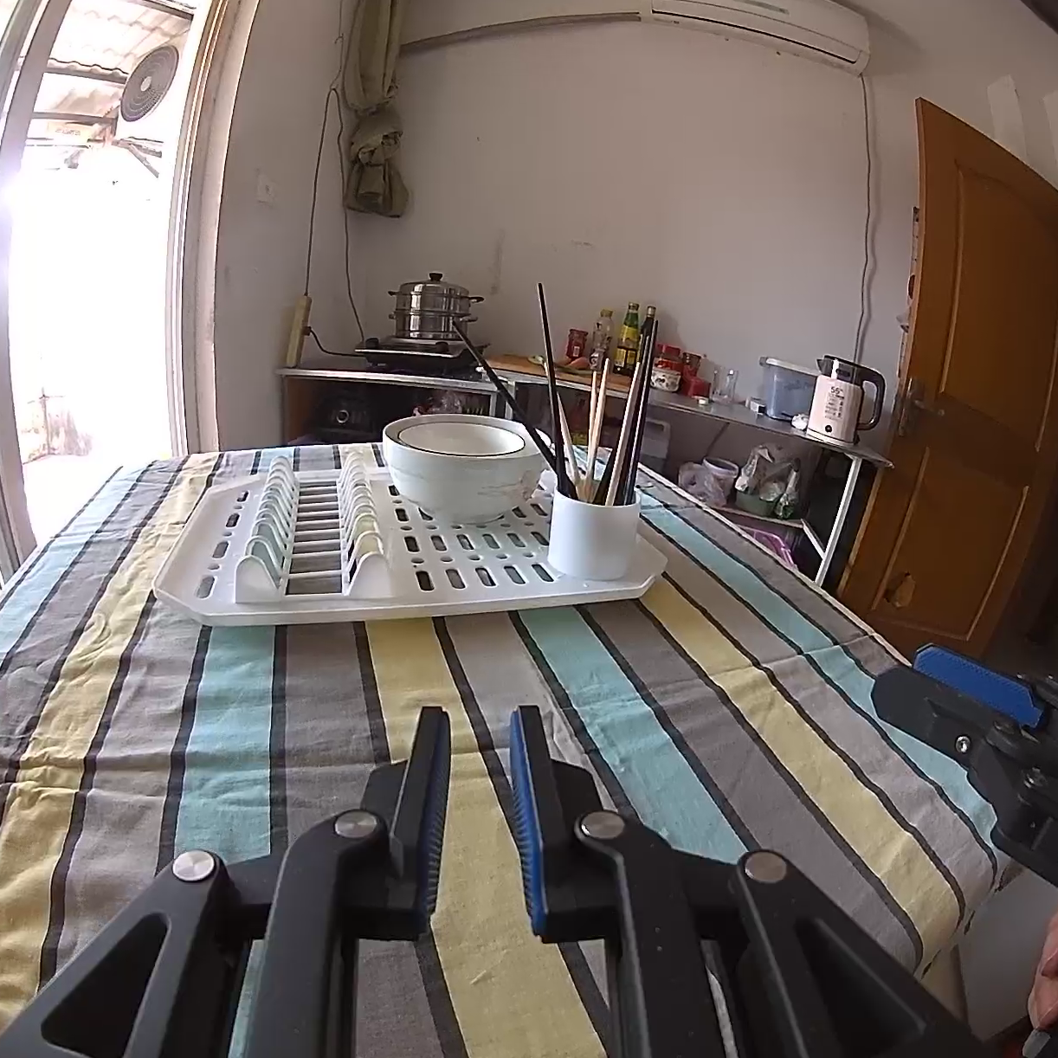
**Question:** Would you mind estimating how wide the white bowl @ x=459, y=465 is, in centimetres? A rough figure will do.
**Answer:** approximately 13 centimetres

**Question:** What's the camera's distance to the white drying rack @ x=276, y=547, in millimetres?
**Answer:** approximately 390 millimetres

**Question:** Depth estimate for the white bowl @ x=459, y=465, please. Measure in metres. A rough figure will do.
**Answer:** approximately 0.42 metres

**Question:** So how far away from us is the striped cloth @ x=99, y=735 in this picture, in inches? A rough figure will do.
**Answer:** approximately 9 inches

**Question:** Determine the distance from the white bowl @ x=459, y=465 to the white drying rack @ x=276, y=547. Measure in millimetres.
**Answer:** approximately 160 millimetres

